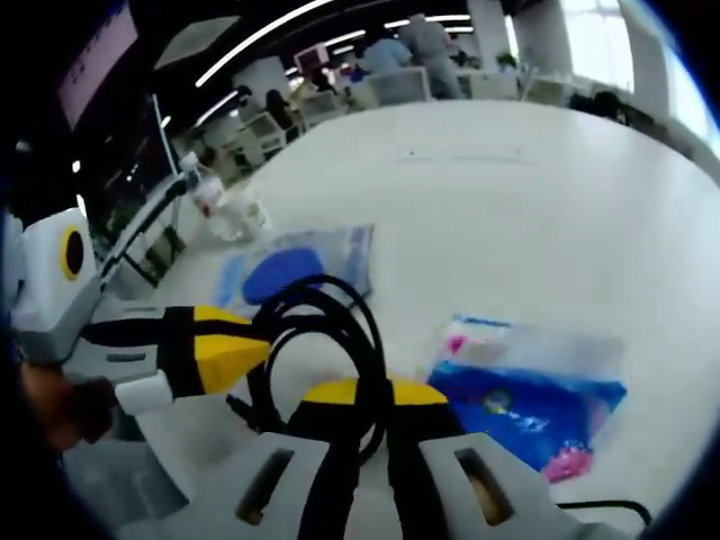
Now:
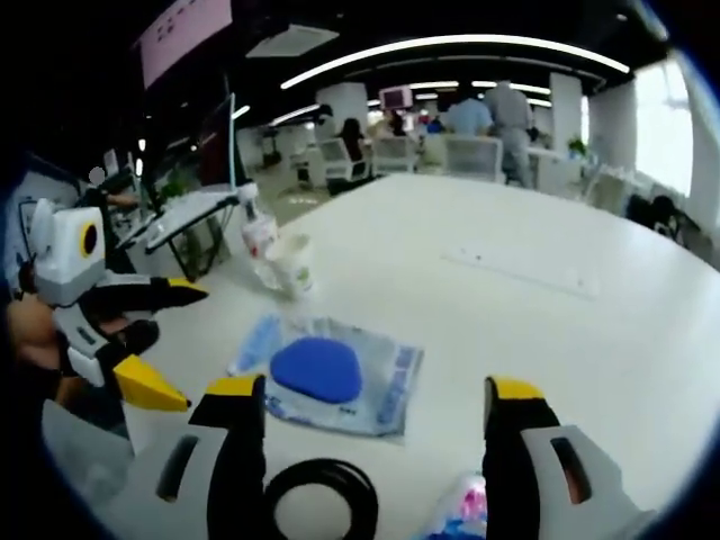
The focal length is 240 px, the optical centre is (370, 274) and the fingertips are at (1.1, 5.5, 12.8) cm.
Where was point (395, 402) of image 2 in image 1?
[356, 267]
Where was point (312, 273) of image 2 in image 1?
[262, 208]
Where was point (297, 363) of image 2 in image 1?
[265, 278]
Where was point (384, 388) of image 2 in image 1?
[343, 262]
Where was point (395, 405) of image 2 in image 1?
[356, 269]
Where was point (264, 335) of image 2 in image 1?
[232, 273]
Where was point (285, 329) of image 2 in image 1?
[249, 259]
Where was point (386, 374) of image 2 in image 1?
[343, 252]
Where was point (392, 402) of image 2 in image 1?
[353, 268]
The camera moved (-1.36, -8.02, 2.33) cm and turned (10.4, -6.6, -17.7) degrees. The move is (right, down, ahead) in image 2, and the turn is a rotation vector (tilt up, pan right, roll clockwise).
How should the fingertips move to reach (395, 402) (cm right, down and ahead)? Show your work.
In image 1: (356, 267)
Lens distortion: too large to triangulate
Depth by eye ≈ 19.0 cm
Right of the camera ≈ 2.2 cm
Down from the camera ≈ 11.3 cm
From the fingertips = (right, down, depth) − fingertips = (2.2, 11.3, 19.0) − (1.1, 5.5, 12.8) = (1.1, 5.8, 6.2) cm
Between the fingers? no
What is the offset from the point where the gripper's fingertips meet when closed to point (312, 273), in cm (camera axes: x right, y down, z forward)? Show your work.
In image 1: (262, 208)
Lens distortion: too large to triangulate
Depth by eye ≈ 34.8 cm
Right of the camera ≈ -8.7 cm
Down from the camera ≈ -0.2 cm
From the fingertips = (right, down, depth) − fingertips = (-8.7, -0.2, 34.8) − (1.1, 5.5, 12.8) = (-9.8, -5.7, 22.0) cm
Between the fingers? no
